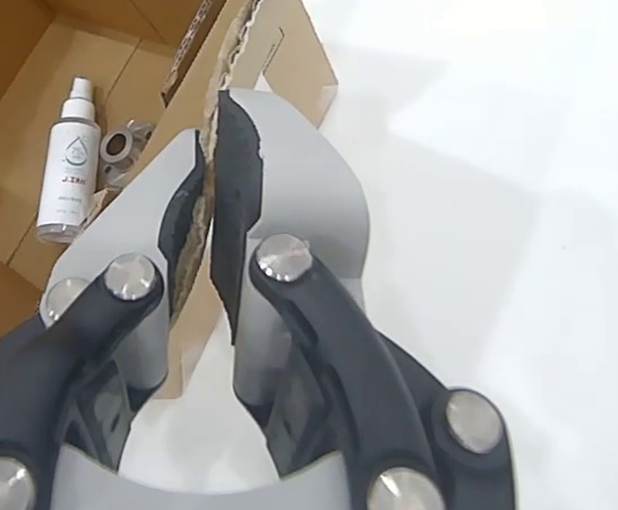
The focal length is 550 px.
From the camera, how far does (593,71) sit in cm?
33.7

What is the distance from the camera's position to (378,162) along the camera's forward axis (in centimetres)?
36.0

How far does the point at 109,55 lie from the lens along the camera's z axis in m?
0.408

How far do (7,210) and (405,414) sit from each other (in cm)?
41.3

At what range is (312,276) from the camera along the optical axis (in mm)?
86

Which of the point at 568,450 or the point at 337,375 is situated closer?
the point at 337,375

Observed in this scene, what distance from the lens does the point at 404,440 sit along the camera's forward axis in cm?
7.3

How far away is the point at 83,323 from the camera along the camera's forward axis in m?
0.080

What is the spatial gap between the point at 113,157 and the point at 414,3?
24.1cm

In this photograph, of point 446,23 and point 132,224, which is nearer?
point 132,224

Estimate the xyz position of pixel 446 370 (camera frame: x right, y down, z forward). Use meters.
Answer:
(0.071, 0.062, 0.326)

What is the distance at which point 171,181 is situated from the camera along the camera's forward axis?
10.6 centimetres

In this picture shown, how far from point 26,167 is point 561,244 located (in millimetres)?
377

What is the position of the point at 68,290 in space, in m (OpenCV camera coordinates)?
(-0.039, 0.006, 0.084)

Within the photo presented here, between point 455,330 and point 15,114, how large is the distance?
1.217 feet

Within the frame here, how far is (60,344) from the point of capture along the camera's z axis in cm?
7.6

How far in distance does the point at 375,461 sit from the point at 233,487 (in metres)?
0.296

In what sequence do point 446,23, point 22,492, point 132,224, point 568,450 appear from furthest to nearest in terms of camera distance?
point 446,23 → point 568,450 → point 132,224 → point 22,492

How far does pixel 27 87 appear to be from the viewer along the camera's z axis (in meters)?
0.416

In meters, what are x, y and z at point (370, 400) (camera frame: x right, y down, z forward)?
(0.007, 0.018, 0.076)

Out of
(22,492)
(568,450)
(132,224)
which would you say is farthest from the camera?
(568,450)

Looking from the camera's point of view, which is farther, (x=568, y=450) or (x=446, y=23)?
(x=446, y=23)
